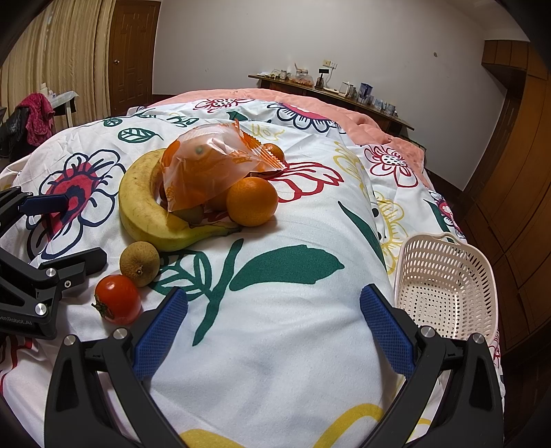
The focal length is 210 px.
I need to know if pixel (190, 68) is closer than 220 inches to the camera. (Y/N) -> Y
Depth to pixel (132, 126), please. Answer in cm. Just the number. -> 22.5
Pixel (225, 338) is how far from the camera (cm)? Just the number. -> 8.1
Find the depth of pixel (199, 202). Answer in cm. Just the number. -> 14.4
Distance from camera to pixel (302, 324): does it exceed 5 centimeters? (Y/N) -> Y
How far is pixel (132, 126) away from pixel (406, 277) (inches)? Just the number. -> 18.2
